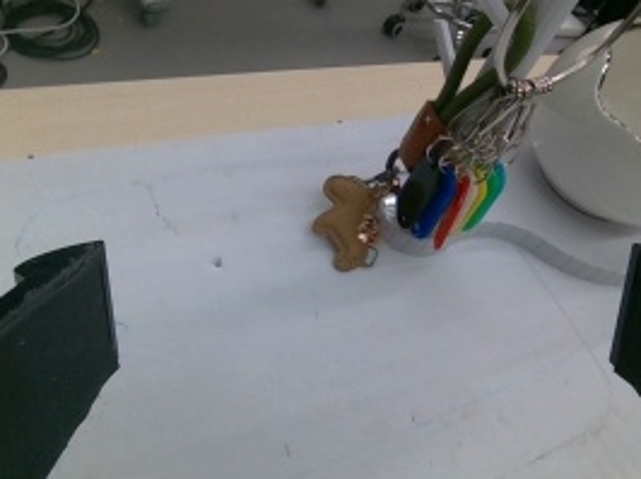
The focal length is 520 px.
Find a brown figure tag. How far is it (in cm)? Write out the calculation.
Pixel: (348, 225)
Edge pixels: (342, 271), (347, 177)
Size in the image = √((347 − 342)² + (271 − 177)²) = 94 px
Physical size ≈ 5.6 cm
Distance from the camera = focal length × physical size / size in the image = 520 × 5.6 / 94 = 31.0 cm
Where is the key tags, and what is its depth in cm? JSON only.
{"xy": [447, 193], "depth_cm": 26.0}
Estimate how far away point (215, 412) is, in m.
0.23
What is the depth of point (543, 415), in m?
0.27
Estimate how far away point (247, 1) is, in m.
1.57
